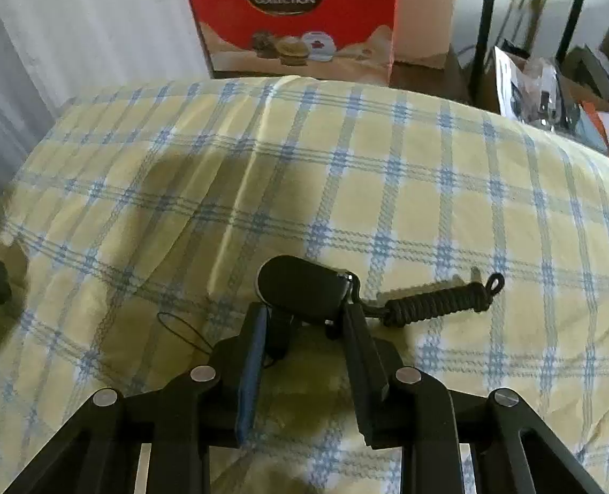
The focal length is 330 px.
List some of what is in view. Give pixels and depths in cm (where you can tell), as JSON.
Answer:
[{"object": "red bag", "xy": [290, 16], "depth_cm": 39.4}, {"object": "checked cloth", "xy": [419, 192], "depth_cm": 15.5}, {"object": "fob", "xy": [304, 290], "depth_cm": 12.6}, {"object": "coiled cord", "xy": [440, 302]}]

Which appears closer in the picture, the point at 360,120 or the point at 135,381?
the point at 135,381

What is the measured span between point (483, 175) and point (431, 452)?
0.15 meters

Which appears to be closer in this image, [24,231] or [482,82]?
[24,231]

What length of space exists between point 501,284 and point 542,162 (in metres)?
0.10

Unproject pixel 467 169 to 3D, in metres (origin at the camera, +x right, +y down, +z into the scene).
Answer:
(0.089, -0.041, 0.160)

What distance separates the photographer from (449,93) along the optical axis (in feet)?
1.50

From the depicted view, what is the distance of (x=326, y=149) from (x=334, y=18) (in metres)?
0.34

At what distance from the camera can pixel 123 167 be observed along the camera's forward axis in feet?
0.60

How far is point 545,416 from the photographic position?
0.10m

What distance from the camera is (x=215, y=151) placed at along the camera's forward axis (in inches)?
7.04

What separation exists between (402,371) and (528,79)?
0.54 metres

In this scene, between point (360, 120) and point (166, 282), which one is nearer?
point (166, 282)

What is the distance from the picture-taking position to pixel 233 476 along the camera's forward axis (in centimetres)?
10.1

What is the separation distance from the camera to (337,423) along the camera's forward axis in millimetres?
110

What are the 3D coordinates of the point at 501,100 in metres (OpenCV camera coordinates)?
(0.279, -0.202, 0.370)

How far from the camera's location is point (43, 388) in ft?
0.38

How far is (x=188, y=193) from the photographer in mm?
166
